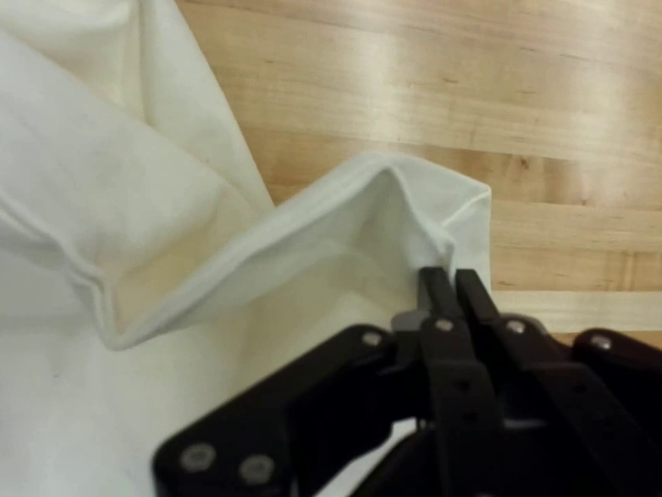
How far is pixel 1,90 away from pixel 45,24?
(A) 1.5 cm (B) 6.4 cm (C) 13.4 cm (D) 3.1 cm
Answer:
D
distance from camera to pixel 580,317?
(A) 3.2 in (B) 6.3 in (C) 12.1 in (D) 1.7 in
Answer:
C
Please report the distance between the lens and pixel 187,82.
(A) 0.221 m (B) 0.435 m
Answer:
A
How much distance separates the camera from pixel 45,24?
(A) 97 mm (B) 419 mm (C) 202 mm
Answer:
C
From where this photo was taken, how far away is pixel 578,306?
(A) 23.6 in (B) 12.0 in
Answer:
B
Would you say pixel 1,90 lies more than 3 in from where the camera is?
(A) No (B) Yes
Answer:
B
